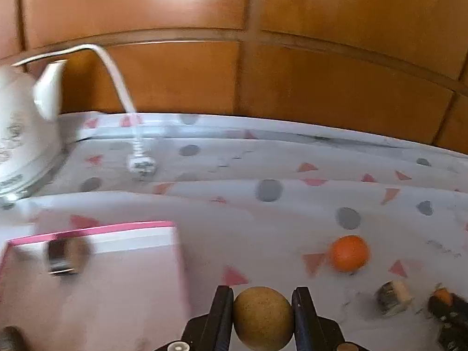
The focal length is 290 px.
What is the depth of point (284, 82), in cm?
40.1
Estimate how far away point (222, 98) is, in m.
0.412
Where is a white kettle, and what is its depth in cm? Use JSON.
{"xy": [26, 109], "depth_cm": 24.3}
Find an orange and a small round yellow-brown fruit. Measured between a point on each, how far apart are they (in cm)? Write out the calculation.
Orange: pixel (350, 252), depth: about 26.0 cm
Small round yellow-brown fruit: pixel (262, 313), depth: about 10.1 cm
Offset in the image plane: about 8.4 cm
Depth offset = 26.0 - 10.1 = 15.9 cm
Straight-line distance = sqrt(offset in the image plane^2 + depth offset^2) = sqrt(8.4^2 + 15.9^2) = 18.0 cm
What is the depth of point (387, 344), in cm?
22.3
